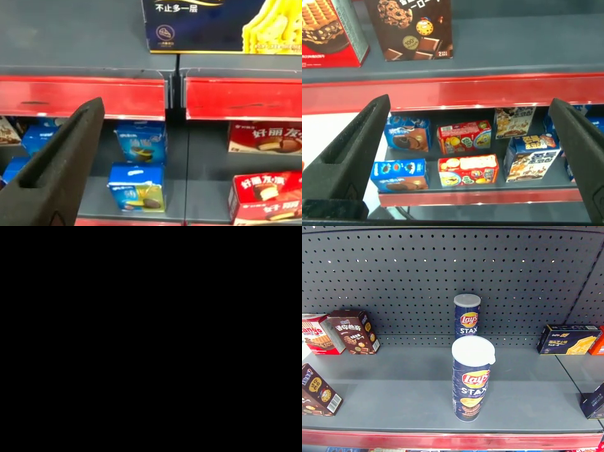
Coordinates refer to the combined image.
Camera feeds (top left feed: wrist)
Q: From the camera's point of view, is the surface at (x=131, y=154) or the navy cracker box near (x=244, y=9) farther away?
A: surface at (x=131, y=154)
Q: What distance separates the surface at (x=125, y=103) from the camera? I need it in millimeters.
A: 257
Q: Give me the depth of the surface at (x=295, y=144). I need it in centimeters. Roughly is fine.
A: 56
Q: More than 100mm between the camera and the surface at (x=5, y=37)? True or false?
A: true
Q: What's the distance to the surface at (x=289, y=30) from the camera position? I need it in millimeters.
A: 220
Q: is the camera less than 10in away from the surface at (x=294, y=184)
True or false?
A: false
